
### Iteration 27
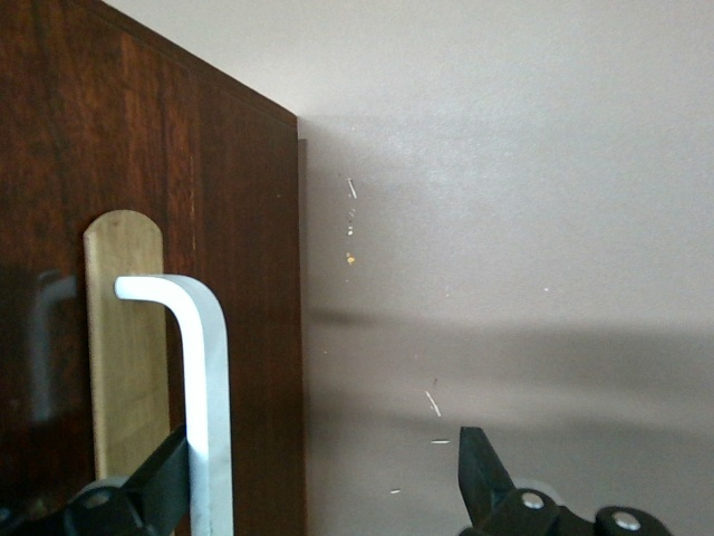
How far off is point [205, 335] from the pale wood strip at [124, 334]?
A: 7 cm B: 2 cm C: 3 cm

C: 3 cm

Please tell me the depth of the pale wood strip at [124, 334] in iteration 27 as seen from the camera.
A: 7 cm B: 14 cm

B: 14 cm


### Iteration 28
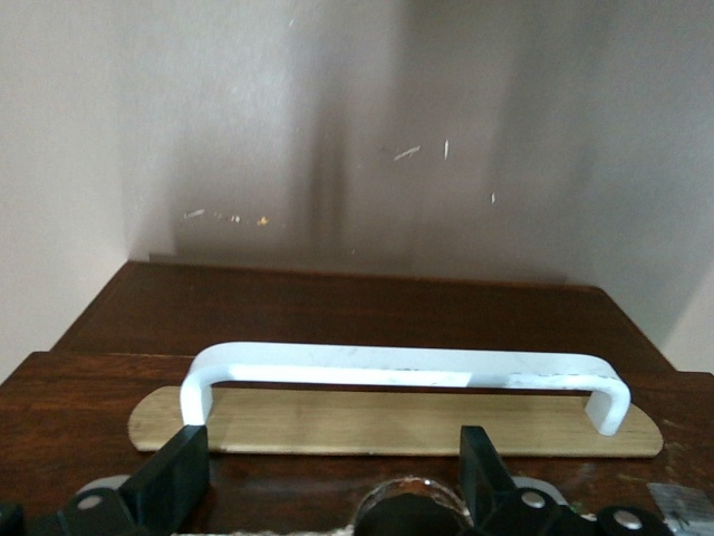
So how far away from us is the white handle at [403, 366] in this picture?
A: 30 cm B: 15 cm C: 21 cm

B: 15 cm

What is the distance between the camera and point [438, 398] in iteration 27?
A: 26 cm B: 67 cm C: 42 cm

A: 26 cm

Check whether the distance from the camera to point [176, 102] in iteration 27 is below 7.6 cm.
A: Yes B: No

B: No

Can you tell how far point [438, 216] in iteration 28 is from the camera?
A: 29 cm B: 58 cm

A: 29 cm

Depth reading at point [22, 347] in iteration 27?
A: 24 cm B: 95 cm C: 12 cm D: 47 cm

C: 12 cm

